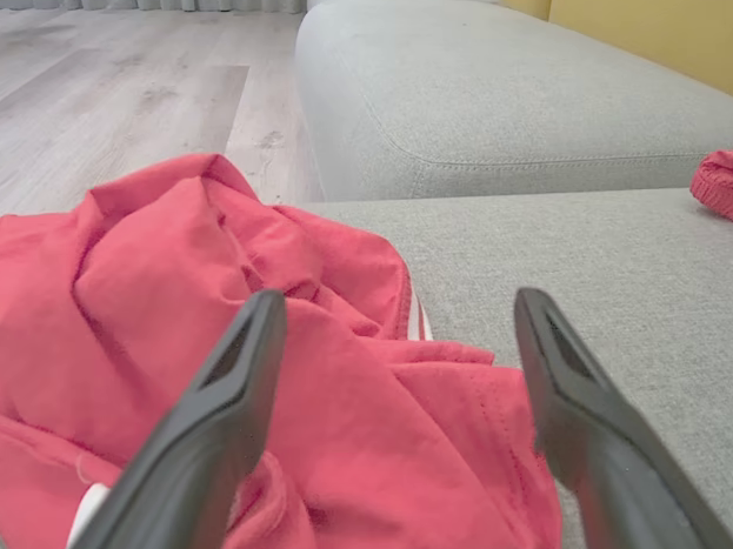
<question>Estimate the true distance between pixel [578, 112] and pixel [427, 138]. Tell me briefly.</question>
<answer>Looks like 0.185 m.</answer>
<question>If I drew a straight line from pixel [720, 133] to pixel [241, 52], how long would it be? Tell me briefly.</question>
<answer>Close to 2.170 m.</answer>
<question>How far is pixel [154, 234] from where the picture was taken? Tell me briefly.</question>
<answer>0.170 m.</answer>
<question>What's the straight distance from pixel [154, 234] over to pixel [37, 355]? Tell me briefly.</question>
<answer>Just about 0.055 m.</answer>
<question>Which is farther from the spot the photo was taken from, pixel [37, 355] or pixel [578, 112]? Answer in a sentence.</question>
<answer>Pixel [578, 112] is farther.</answer>
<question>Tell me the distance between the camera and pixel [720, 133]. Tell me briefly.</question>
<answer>0.632 m or so.</answer>
